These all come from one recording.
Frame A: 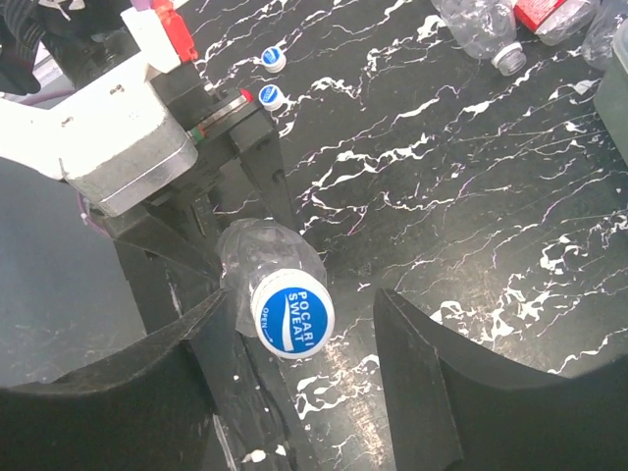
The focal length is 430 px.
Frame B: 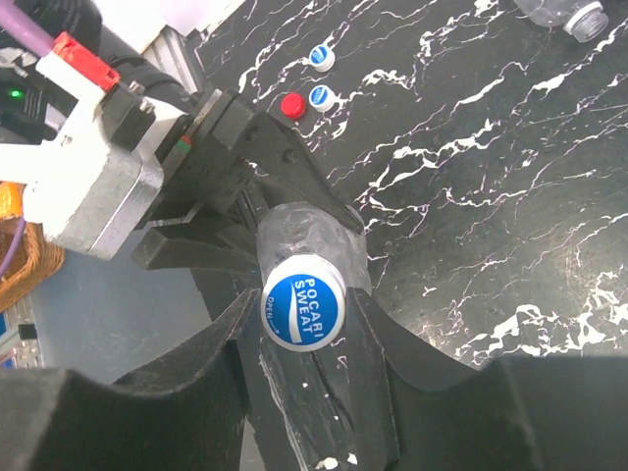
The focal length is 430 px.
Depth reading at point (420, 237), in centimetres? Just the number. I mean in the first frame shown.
48
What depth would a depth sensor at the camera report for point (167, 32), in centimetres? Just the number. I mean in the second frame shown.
71
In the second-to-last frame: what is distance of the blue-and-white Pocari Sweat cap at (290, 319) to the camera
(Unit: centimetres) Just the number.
15
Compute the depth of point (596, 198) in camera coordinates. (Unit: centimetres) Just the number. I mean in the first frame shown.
44
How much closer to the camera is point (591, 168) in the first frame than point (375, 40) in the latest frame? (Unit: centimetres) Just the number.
8
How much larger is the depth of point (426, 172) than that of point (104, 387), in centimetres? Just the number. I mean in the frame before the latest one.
43
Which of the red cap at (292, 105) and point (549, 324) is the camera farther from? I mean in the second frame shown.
red cap at (292, 105)
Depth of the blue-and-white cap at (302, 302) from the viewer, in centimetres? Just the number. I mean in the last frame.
14
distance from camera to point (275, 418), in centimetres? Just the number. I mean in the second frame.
52
